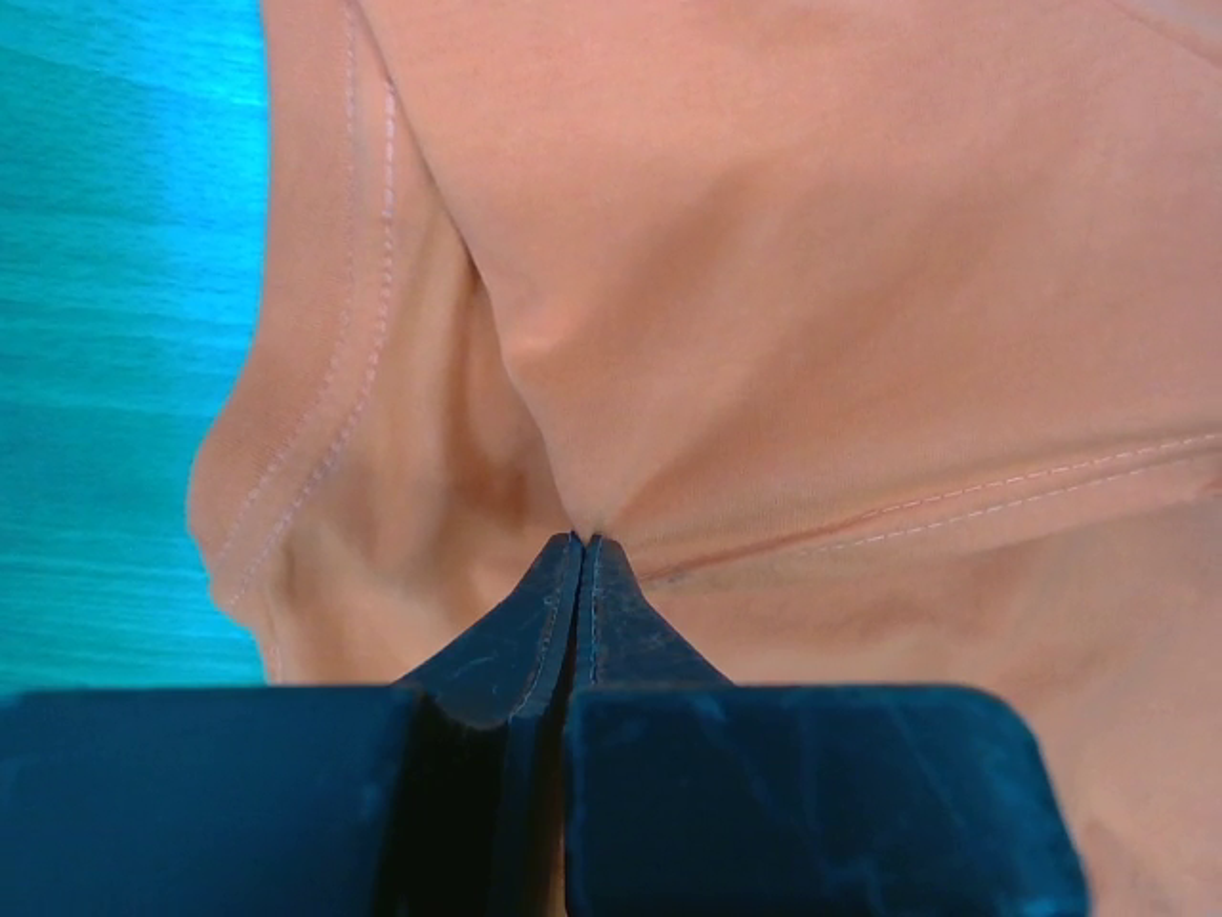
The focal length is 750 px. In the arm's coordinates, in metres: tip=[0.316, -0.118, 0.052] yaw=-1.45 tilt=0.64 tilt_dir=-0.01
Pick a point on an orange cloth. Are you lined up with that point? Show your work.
Orange cloth: at (812, 300)
Spot straight below the gripper: (583, 527)
Gap right in the picture: about 0.052 m
Gap up in the picture: about 0.047 m
Picture right, in the arm's axes = (cos(yaw), sin(yaw)) = (cos(-1.45), sin(-1.45)) = (0.121, -0.993)
Picture up, in the arm's axes = (-sin(yaw), cos(yaw)) = (0.993, 0.121)
Move = gap right * picture right + gap up * picture up = 0.052 * (0.121, -0.993) + 0.047 * (0.993, 0.121) = (0.053, -0.046) m
Goal = tip + move = (0.316, -0.118) + (0.053, -0.046) = (0.369, -0.164) m
Distance to move = sqrt(0.053^2 + (-0.046)^2) = 0.070 m
Lined up (within 0.02 m)? 0.070 >= 0.02, so no
